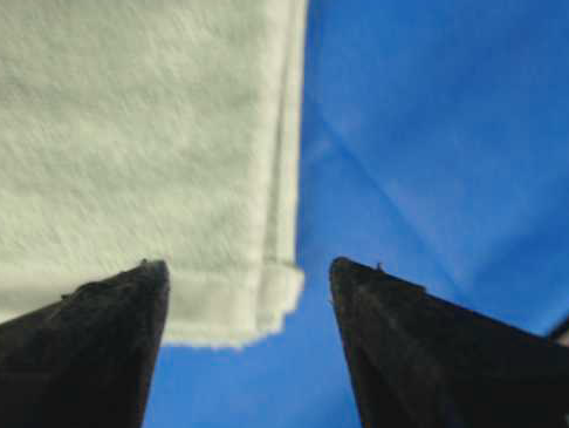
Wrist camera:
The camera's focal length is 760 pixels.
Is the towel at (90, 106) less than 14cm away from where the picture was taken?
No
Please estimate how far the towel at (90, 106) lies from the point at (261, 373). Roughly is fine. Tell me briefly.
About 12cm apart.
How much is the distance from the point at (163, 49) to the point at (237, 355)? Roughly is fine. Tell me briefly.
12cm
What's the depth to the point at (21, 66)? Roughly is fine. Tell me briefly.
About 25cm.
